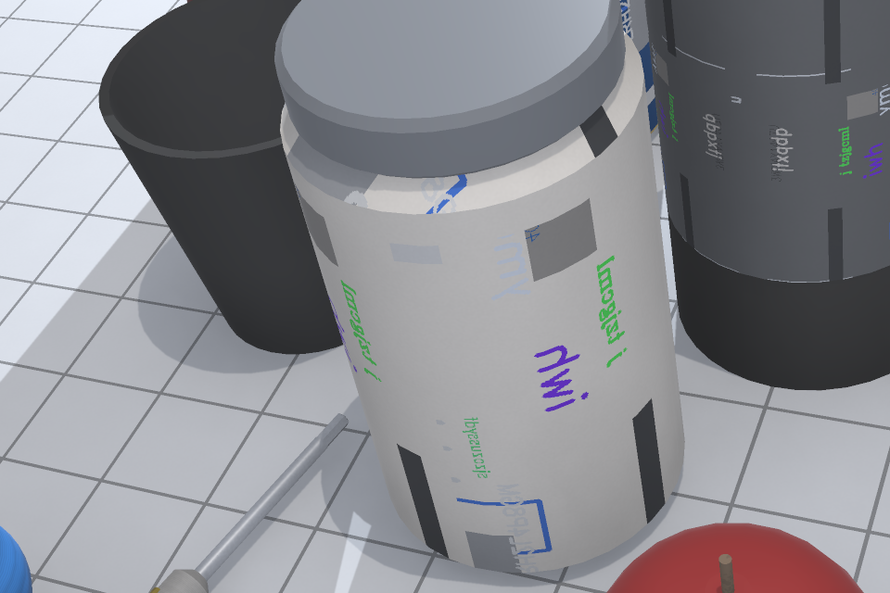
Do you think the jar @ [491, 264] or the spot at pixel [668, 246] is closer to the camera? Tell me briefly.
That's the jar @ [491, 264].

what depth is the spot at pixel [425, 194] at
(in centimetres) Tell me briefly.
32.4 cm from the camera.

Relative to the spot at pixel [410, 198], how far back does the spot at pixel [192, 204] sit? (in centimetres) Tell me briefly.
by 11.0 cm

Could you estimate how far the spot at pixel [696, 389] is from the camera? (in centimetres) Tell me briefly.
Maybe 44.5 cm.

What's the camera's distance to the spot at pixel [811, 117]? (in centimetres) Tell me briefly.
I'd estimate 37.5 cm.

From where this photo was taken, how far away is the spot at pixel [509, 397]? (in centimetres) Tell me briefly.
The camera is 35.9 cm from the spot at pixel [509, 397].

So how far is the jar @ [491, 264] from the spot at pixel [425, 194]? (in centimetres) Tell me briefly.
They're about 2.1 cm apart.

